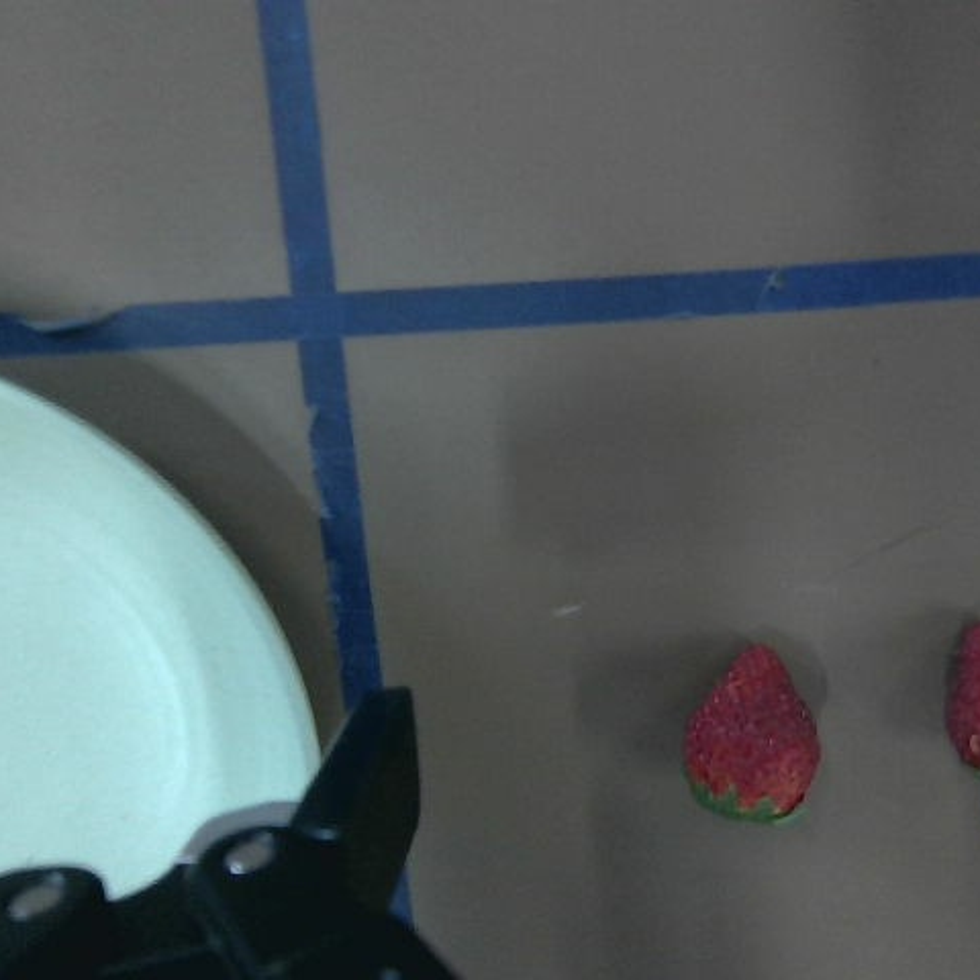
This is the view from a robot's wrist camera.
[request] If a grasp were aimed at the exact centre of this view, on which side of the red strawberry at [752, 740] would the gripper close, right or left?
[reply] left
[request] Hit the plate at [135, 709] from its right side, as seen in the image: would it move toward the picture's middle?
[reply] no
